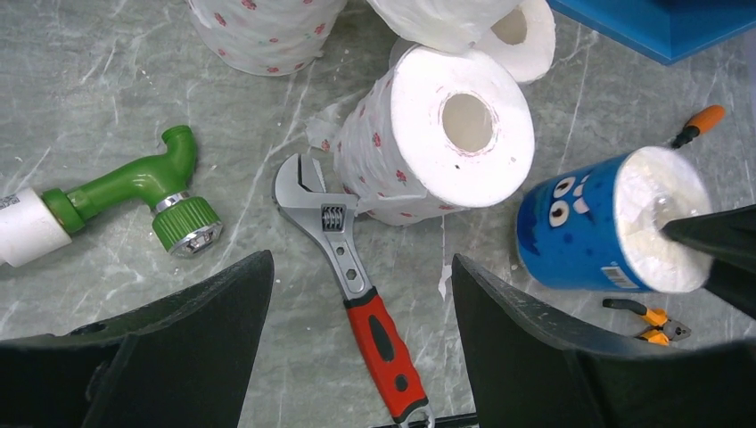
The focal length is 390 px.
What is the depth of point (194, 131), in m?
0.288
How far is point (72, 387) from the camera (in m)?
0.051
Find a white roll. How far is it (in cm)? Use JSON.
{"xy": [434, 151], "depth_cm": 23.2}
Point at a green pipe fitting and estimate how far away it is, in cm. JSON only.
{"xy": [151, 180], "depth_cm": 24.8}
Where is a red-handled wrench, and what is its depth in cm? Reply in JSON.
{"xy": [318, 209], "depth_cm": 30.3}
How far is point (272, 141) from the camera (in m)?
0.310
